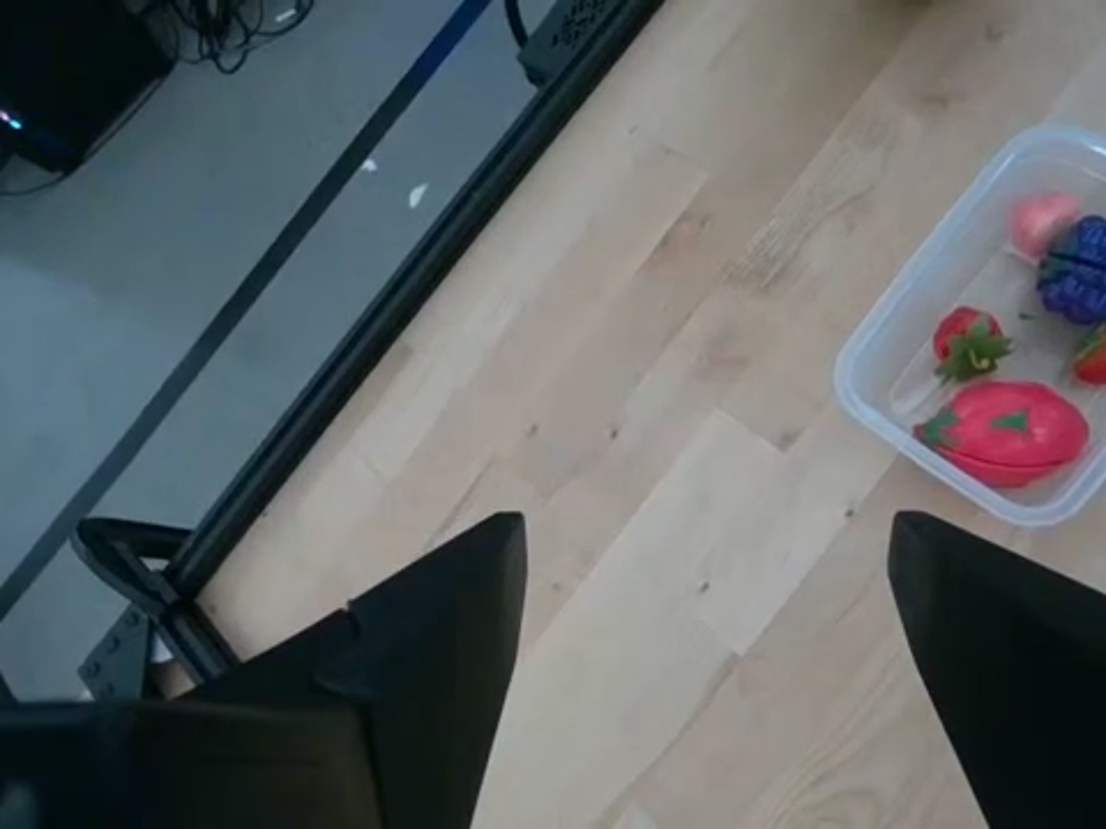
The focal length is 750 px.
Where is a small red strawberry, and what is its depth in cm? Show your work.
Position in the image: (1104, 358)
Edge pixels: (1101, 325), (1101, 383)
Apparent size = 383 − 325 = 58 px
True size ≈ 2.7 cm
Depth = focal length × true size ÷ apparent size = 750 × 2.7 ÷ 58 = 34.9 cm
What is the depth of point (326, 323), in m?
1.625
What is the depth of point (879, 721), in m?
0.353
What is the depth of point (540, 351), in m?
0.459
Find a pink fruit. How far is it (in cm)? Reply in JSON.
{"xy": [1042, 210], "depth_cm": 36.4}
